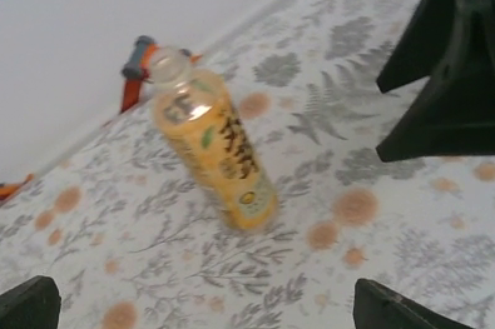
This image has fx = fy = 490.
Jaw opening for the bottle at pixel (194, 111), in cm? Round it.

6 cm

